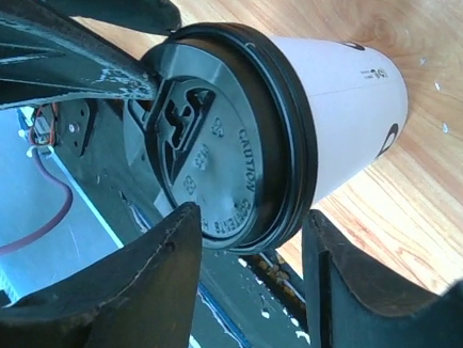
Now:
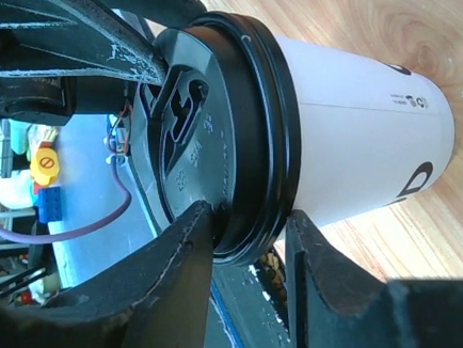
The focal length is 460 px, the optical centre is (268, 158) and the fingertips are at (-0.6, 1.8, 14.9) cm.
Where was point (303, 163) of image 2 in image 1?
[318, 156]
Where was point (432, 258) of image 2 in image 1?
[406, 206]
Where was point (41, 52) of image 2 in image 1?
[8, 83]
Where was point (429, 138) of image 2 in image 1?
[393, 103]
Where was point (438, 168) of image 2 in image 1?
[401, 126]
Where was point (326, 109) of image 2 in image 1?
[323, 97]
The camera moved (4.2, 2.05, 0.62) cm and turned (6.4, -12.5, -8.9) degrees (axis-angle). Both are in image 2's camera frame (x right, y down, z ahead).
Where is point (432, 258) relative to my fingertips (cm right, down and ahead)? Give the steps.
In image 1: (406, 206)
Lens distortion: small
With the camera's turn undone = (406, 206) rotated by (-6.4, 12.5, 8.9) degrees = (514, 298)
Parallax in x = 514 − 432 = 82 px
Pixels from centre = 514 − 268 = 246 px
Depth = (focal length × move right − pixels from centre × move ahead) ÷ parallax = (460 × 4.2 − 246 × 0.62) ÷ 82 = (1932 − 152.52) ÷ 82 = 1779.48 ÷ 82 = 21.7 cm
Right of the camera = (x − centre x) × depth ÷ focal length = (432 − 268) × 21.7 ÷ 460 = 7.7 cm
Down from the camera = (y − centre y) × depth ÷ focal length = (258 − 158) × 21.7 ÷ 460 = 4.7 cm
From the fingertips = (right, down, depth) − fingertips = (7.7, 4.7, 21.7) − (-0.6, 1.8, 14.9) = (8.3, 2.9, 6.8) cm
Would the fingertips close on that exact spot? no
